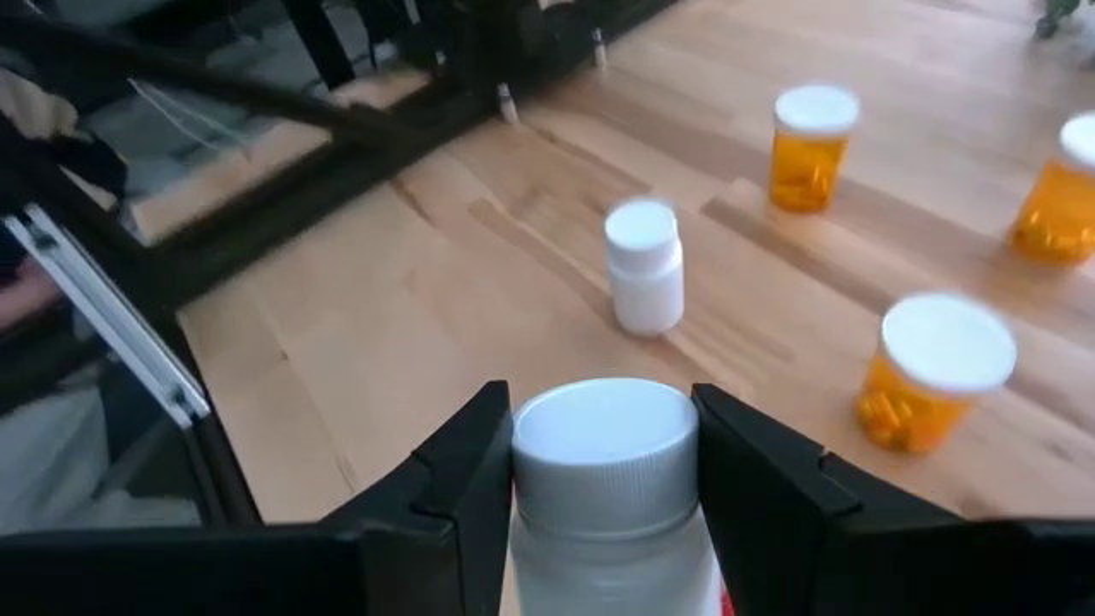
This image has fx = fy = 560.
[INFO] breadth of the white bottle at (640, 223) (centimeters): 3.7
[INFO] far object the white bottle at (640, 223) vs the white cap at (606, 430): white bottle
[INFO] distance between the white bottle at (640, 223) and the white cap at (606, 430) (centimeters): 19.8
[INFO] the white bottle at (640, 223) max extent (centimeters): 7.7
